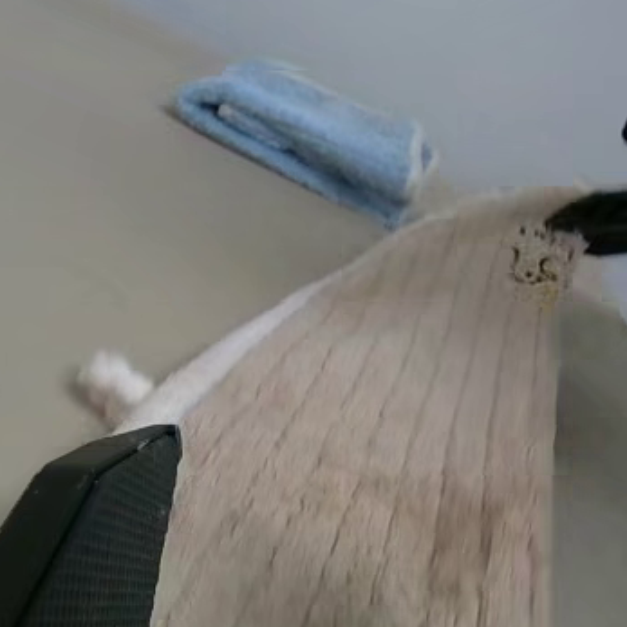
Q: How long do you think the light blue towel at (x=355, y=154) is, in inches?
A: about 6.2 inches
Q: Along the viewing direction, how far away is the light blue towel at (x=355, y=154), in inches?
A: about 18.3 inches
